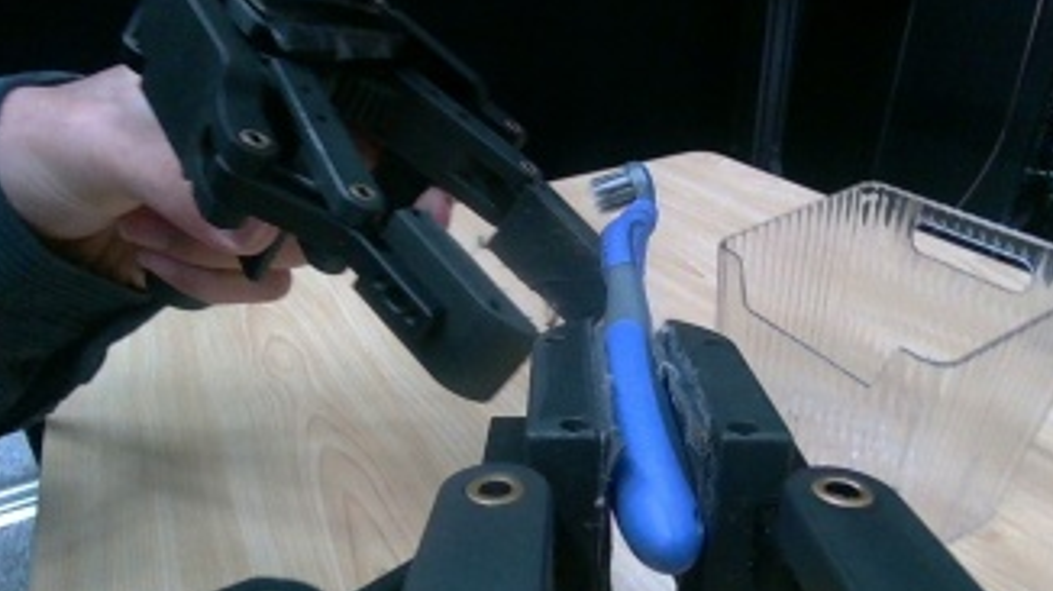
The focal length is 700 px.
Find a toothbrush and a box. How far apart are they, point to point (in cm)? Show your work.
Toothbrush: pixel (650, 489), depth: about 8.1 cm
Box: pixel (909, 314), depth: about 31.5 cm
Difference in the image plane: about 15.1 cm
Depth difference = 31.5 - 8.1 = 23.4 cm
Distance = sqrt(difference in the image plane^2 + depth difference^2) = sqrt(15.1^2 + 23.4^2) = 27.8 cm
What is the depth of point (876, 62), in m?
1.43
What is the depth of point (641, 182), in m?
0.21
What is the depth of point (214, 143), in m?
0.15
